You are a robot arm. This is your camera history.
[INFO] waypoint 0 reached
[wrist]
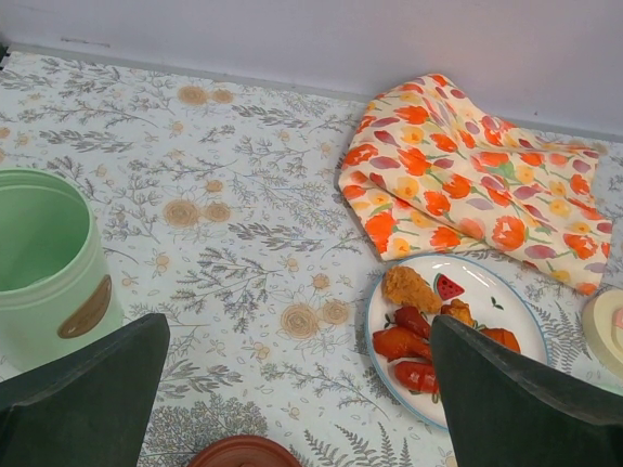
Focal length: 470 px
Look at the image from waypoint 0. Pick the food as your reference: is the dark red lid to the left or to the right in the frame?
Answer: left
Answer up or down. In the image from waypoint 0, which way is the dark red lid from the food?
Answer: down
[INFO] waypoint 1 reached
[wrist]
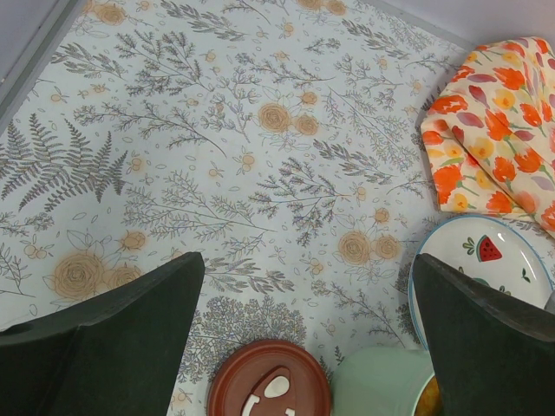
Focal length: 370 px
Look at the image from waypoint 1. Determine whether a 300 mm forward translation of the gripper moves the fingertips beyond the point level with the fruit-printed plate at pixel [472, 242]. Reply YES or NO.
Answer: YES
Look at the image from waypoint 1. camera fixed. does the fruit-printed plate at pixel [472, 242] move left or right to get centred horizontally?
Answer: left
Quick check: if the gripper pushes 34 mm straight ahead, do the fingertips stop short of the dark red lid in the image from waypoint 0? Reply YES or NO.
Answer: YES
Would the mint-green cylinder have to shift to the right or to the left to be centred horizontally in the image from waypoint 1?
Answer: left
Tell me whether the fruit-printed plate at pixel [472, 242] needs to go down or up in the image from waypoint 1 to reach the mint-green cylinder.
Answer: down
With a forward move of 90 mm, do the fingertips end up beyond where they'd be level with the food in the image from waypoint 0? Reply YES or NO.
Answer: NO
